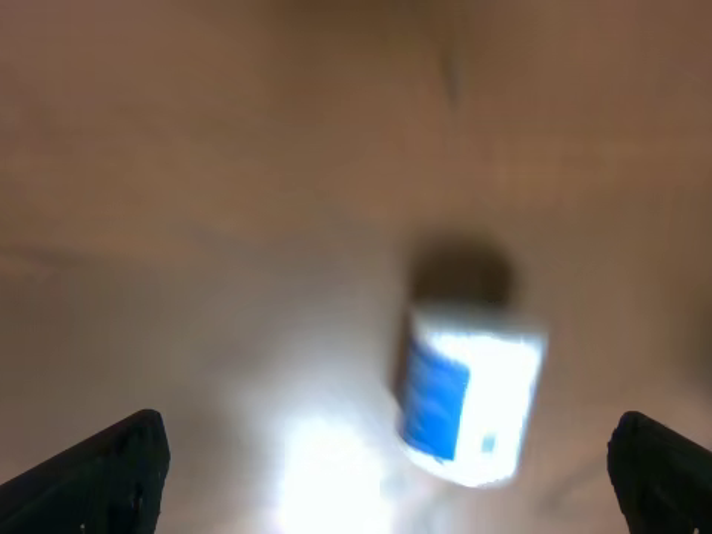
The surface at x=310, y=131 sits 29.9cm from the camera.
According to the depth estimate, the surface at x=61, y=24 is 28.3cm from the camera.
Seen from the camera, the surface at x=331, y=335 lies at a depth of 31.6cm.
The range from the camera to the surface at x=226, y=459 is 32.1cm.
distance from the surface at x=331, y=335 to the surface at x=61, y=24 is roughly 24.1cm
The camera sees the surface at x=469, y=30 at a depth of 29.7cm.
